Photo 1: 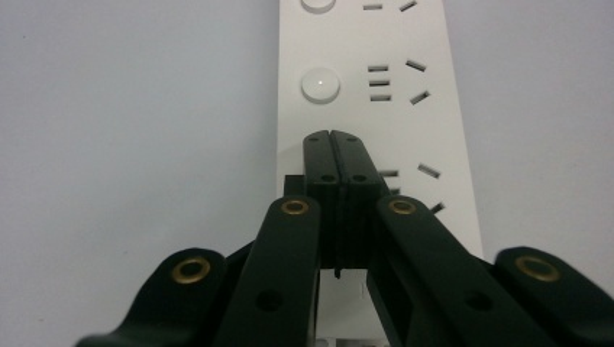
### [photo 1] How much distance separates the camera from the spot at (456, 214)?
About 4.2in.

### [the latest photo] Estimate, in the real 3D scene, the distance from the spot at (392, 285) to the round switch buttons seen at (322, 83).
Best guess: 3.1in.

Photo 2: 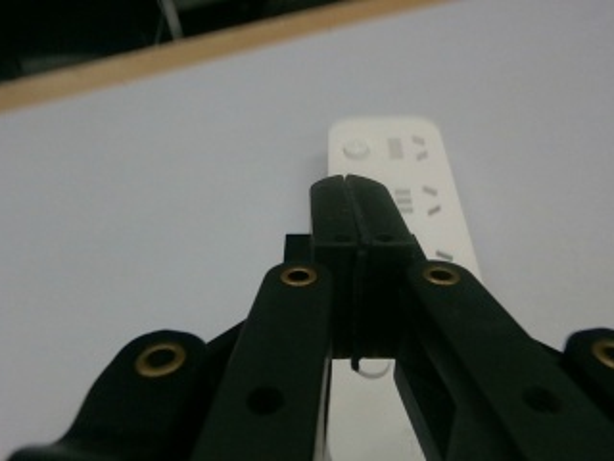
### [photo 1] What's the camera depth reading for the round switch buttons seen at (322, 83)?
The camera is 4.8in from the round switch buttons seen at (322, 83).

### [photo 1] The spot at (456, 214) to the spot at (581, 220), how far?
2.6in

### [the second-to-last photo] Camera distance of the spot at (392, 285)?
It's about 2.8in away.

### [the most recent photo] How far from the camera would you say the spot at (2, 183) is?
11.8in.

